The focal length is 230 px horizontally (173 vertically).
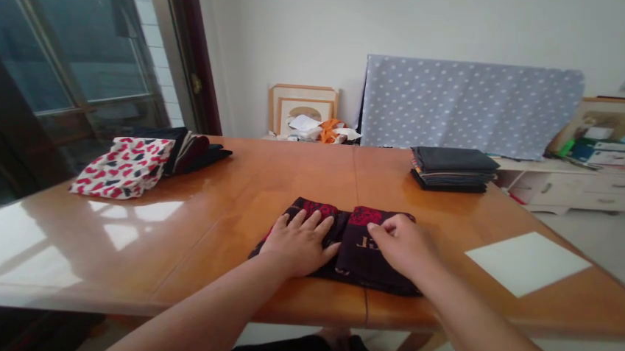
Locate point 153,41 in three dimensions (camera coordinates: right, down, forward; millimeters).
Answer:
(-857, -966, 1255)

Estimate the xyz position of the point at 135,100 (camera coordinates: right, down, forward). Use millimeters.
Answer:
(-1307, -755, 1829)

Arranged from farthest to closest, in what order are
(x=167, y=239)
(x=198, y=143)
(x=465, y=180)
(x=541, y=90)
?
(x=541, y=90) > (x=198, y=143) > (x=465, y=180) > (x=167, y=239)

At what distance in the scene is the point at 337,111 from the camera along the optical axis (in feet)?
5.223

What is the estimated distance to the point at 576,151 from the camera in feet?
5.012

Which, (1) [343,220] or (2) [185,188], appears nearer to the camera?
(1) [343,220]

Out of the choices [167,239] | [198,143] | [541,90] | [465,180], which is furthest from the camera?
[541,90]

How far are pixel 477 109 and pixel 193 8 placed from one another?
1.749 metres

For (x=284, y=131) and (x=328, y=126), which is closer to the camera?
(x=328, y=126)

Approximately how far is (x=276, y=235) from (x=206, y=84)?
1408 mm

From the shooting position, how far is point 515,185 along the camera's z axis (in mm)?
1605

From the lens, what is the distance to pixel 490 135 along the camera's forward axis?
142.9 centimetres

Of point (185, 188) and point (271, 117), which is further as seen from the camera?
point (271, 117)

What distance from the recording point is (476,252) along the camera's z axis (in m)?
0.444

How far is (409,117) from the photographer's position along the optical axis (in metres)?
1.391

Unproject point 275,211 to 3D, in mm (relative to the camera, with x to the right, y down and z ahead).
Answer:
(-83, 106, 578)

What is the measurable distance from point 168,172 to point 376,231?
1.978 ft

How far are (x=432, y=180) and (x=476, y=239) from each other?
22.7cm

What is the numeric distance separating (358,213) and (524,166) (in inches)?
62.25

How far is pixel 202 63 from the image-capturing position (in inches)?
51.22

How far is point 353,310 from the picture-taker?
36.2 cm

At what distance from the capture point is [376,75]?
1229 millimetres

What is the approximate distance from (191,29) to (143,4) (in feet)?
0.840
